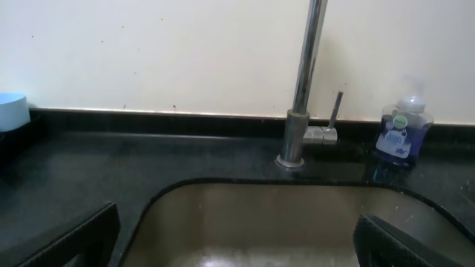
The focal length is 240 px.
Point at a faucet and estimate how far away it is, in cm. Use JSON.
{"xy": [300, 133], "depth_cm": 33.2}
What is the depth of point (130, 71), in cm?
41.2
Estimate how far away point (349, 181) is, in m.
0.328
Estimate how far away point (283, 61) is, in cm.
39.9
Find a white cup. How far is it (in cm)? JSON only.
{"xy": [13, 106], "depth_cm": 38.6}
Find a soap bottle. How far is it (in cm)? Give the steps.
Location: (406, 123)
Opposite edges: (388, 161), (417, 96)
Apparent span = √((417 - 388)² + (161 - 96)²) = 71 px
Real span ≈ 10.1 cm
Distance from the camera = focal length · real span / apparent span = 240 · 10.1 / 71 = 34.1 cm
